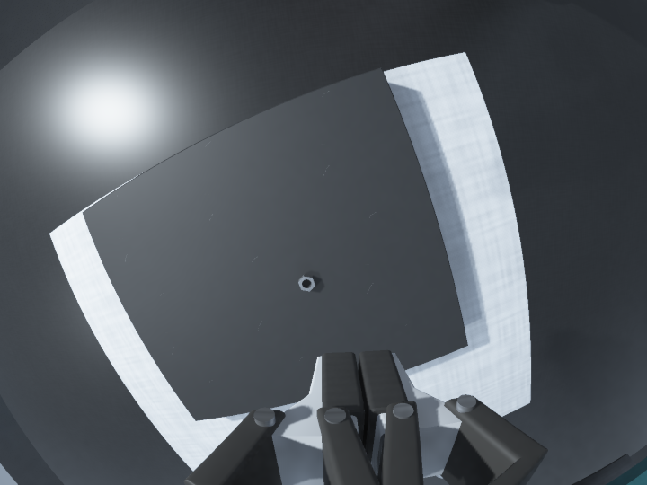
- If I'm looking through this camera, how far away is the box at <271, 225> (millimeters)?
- It's roughly 196 millimeters from the lens.
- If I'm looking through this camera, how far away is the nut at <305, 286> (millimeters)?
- It's roughly 202 millimeters from the lens.
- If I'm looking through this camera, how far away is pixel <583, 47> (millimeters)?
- It's roughly 179 millimeters from the lens.
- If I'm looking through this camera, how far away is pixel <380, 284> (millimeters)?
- It's roughly 204 millimeters from the lens.
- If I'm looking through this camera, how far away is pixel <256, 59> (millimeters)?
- It's roughly 197 millimeters from the lens.
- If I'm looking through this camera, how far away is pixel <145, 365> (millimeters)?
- It's roughly 258 millimeters from the lens.
